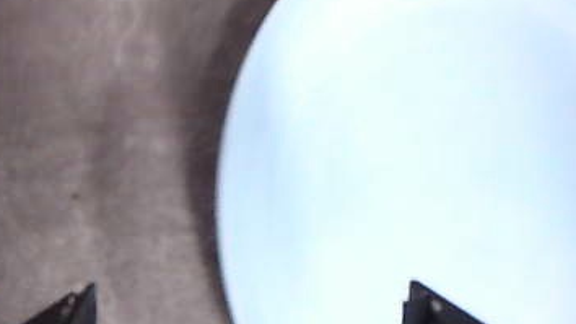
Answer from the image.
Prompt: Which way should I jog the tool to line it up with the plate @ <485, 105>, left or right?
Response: The plate @ <485, 105>? right.

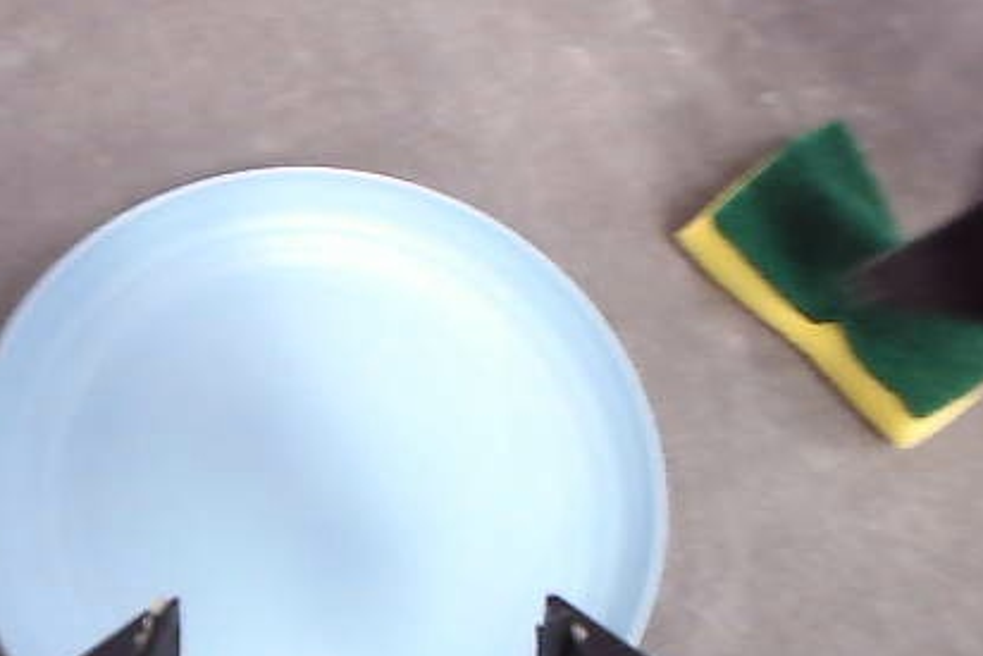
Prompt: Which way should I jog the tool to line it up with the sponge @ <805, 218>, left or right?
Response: The sponge @ <805, 218>? right.

